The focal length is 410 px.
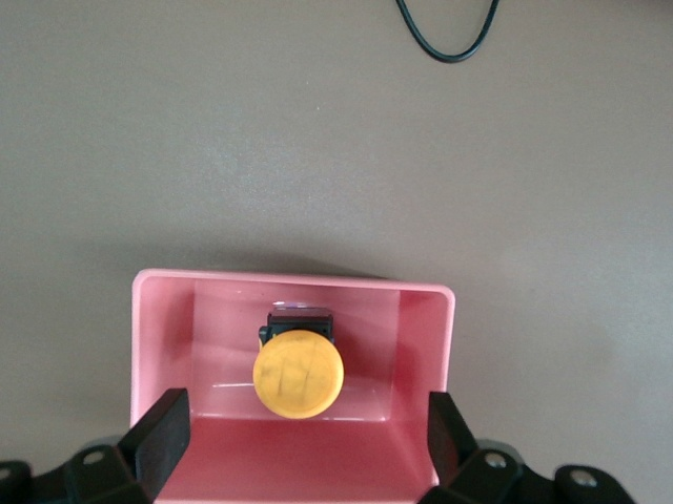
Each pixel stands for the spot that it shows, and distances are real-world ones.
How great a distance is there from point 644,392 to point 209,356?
0.293 meters

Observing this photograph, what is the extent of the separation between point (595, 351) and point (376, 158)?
197mm

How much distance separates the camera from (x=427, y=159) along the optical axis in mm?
254

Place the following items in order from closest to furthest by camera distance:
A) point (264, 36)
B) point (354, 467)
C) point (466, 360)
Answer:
1. point (354, 467)
2. point (264, 36)
3. point (466, 360)

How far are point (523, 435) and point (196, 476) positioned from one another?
0.208 metres

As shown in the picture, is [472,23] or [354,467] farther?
[472,23]

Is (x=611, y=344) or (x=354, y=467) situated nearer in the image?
(x=354, y=467)

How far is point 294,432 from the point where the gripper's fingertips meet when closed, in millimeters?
96

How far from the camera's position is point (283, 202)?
24.7cm

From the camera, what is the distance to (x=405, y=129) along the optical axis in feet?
0.824

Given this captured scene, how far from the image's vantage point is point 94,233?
0.783 feet

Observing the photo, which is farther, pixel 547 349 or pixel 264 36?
pixel 547 349

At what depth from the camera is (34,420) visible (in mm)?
243

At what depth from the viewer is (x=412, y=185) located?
0.833 ft

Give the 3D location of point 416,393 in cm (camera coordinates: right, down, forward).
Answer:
(4.2, 7.6, 22.2)

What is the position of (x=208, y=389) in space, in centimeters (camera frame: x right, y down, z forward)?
(-8.0, 8.3, 24.9)

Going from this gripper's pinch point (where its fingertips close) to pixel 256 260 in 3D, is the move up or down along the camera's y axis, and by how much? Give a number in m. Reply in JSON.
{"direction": "up", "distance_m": 0.055}

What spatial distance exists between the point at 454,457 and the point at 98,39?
27.5 centimetres

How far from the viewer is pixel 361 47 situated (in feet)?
0.805

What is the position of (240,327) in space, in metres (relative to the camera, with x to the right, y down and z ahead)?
(-0.060, 0.045, 0.249)

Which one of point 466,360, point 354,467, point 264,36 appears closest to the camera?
point 354,467

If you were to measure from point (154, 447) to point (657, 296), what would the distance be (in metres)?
0.314

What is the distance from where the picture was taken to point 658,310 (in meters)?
0.275

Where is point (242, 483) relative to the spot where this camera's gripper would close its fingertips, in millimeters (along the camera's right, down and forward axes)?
(-37, 55, 37)

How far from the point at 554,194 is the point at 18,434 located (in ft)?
1.195

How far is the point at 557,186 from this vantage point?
0.263 metres

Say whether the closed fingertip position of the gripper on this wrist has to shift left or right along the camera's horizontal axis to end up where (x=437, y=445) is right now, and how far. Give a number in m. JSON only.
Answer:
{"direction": "right", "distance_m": 0.043}
